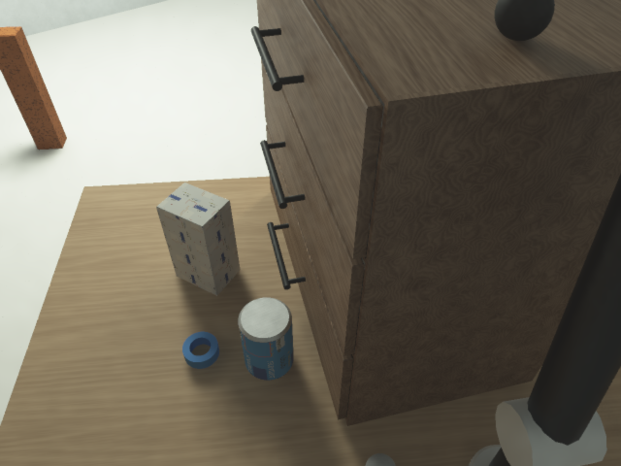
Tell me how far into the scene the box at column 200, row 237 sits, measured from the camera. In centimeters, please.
75 cm
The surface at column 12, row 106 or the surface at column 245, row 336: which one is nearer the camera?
the surface at column 245, row 336
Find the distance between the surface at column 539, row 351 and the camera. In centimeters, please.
67 cm
